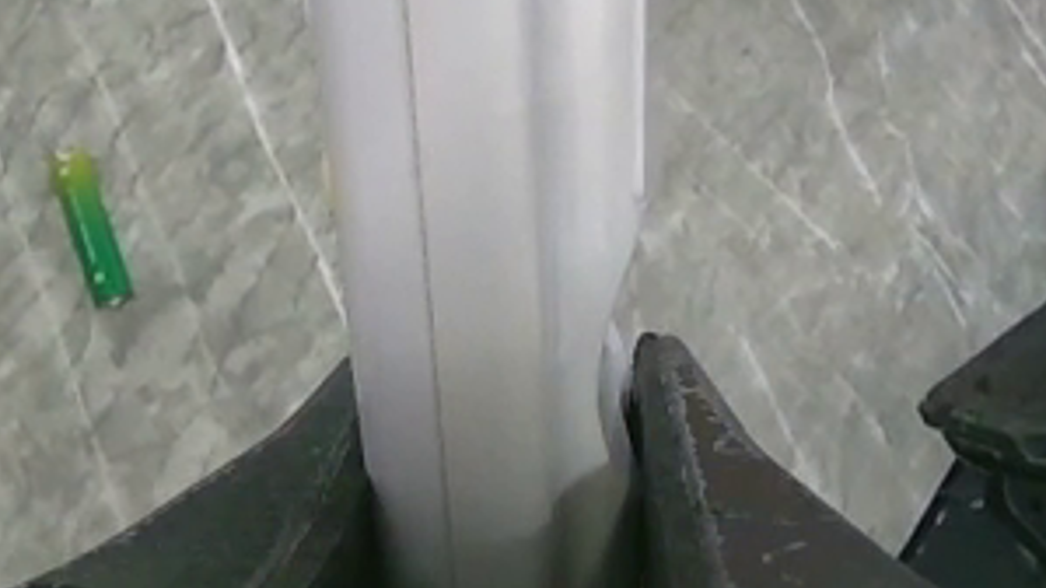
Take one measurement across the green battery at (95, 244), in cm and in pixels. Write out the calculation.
True size: about 4.3 cm
Opposite edges: (67, 152), (114, 306)
Size in the image = sqrt((114 - 67)^2 + (306 - 152)^2) = 161 px
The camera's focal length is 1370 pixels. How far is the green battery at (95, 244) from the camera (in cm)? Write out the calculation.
Distance = focal length * true size / size in the image = 1370 * 4.3 / 161 = 36.6 cm
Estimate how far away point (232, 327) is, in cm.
37.1
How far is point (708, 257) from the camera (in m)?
0.461
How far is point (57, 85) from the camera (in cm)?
37.6
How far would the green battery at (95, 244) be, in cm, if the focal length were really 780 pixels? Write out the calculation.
Distance = focal length * true size / size in the image = 780 * 4.3 / 161 = 20.8 cm
